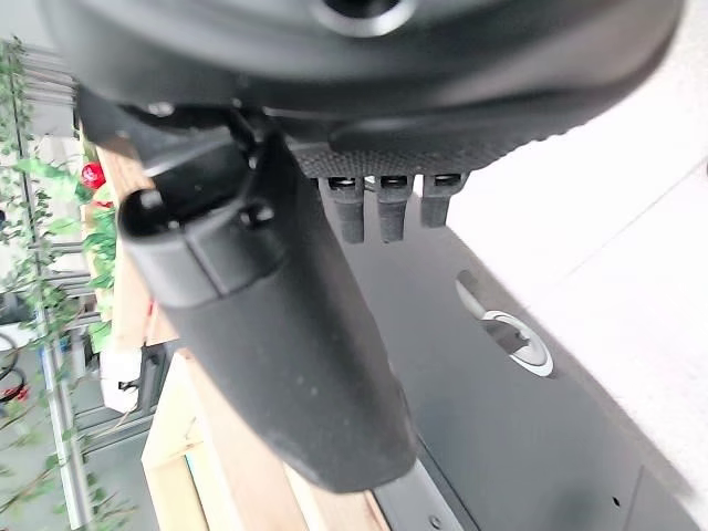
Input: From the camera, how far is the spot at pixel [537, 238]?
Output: Approximately 60.3 centimetres.
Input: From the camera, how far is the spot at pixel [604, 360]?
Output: Approximately 54.9 centimetres.
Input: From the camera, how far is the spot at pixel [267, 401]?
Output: Approximately 7.1 centimetres.
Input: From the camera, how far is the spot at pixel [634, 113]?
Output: Approximately 48.5 centimetres.
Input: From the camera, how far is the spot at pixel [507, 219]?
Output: Approximately 63.6 centimetres.
